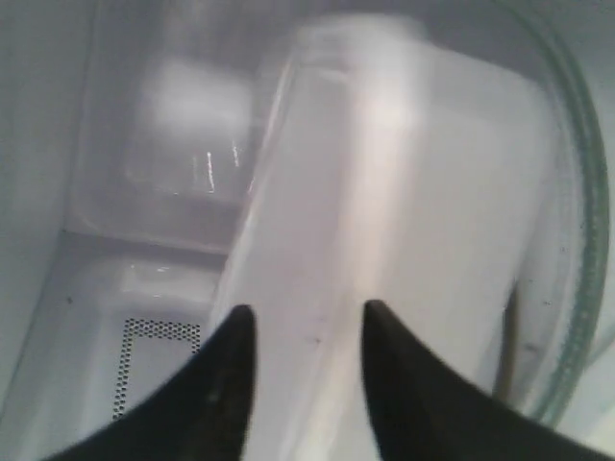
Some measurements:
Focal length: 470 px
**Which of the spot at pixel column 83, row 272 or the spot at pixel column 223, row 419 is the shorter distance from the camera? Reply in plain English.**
That's the spot at pixel column 223, row 419.

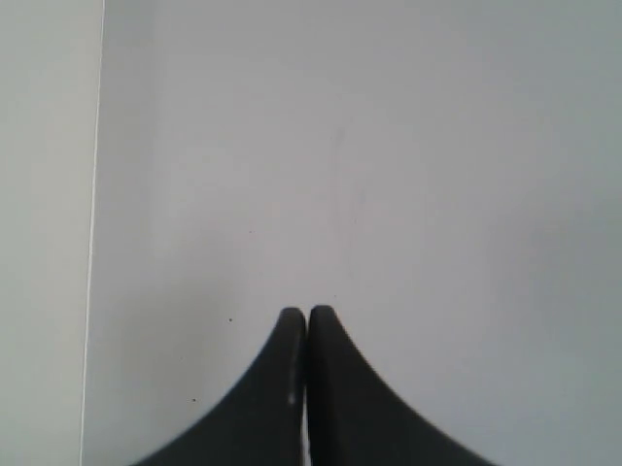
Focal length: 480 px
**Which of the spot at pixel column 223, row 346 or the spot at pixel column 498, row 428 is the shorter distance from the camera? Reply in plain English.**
That's the spot at pixel column 498, row 428.

